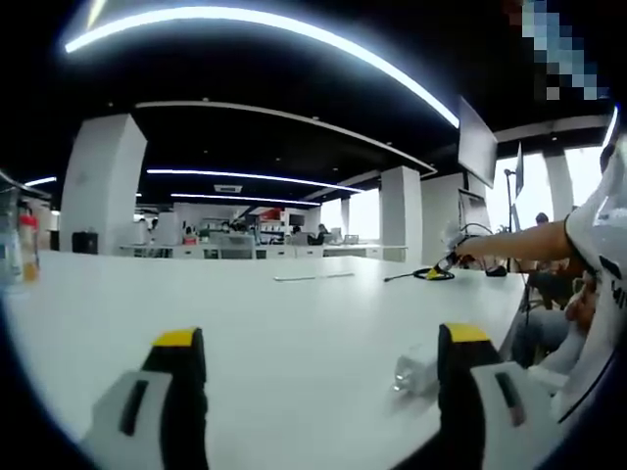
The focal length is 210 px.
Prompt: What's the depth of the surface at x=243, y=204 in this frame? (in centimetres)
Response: The surface at x=243, y=204 sits about 617.0 centimetres away.

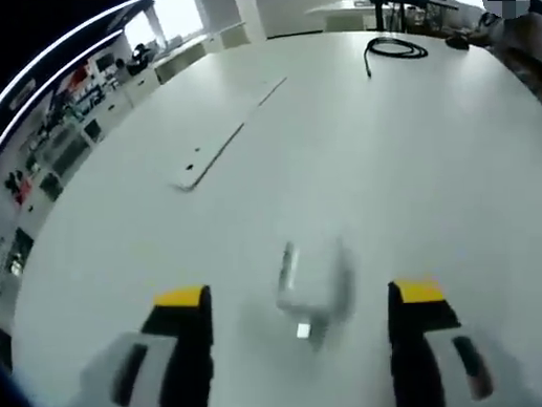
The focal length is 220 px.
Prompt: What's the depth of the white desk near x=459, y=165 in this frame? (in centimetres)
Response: The white desk near x=459, y=165 sits about 15.8 centimetres away.

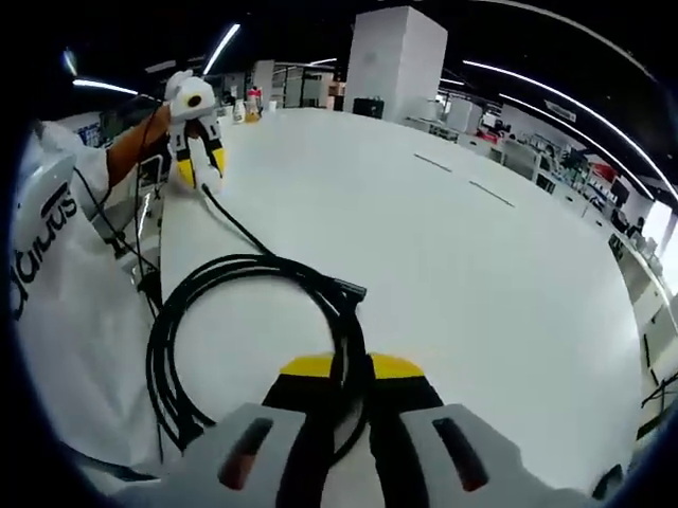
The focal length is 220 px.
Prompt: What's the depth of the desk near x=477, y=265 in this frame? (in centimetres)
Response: The desk near x=477, y=265 sits about 21.4 centimetres away.

